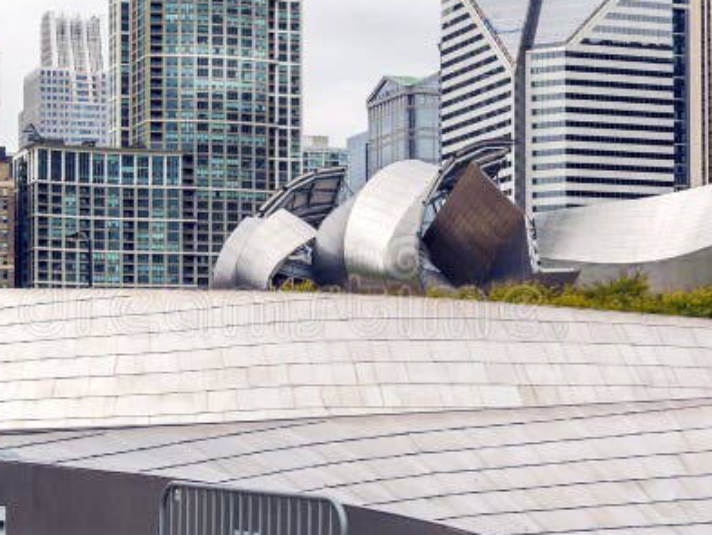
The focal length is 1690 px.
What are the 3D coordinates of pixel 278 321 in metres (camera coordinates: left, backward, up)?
(1.64, -35.39, -1.14)

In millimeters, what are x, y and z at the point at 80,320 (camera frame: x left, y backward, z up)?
(5816, -35487, -1111)

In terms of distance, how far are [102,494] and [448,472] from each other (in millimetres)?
11875

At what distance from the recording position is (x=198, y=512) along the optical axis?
1094cm

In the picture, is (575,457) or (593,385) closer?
(575,457)

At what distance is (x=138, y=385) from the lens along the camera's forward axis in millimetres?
34274

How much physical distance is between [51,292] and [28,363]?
6.85 ft

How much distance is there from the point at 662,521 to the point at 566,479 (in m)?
1.44

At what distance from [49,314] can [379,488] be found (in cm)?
1478

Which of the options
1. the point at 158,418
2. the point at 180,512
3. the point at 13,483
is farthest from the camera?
the point at 158,418

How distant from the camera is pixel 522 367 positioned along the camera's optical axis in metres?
35.5

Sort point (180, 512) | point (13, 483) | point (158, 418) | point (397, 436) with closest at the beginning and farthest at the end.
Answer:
point (180, 512) < point (13, 483) < point (397, 436) < point (158, 418)

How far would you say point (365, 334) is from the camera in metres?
35.3

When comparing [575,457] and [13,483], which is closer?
[13,483]

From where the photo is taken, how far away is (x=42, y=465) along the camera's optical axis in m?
13.0

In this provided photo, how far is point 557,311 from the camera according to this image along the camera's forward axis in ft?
120

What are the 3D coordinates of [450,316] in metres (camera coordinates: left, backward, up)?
(-2.00, -36.06, -1.04)

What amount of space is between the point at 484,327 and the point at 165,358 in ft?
22.4

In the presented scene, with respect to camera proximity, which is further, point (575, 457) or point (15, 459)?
point (575, 457)

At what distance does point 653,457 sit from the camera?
81.0ft

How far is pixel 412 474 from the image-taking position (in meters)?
23.3

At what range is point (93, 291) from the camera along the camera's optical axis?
36.5m

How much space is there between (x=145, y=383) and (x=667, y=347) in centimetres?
1119
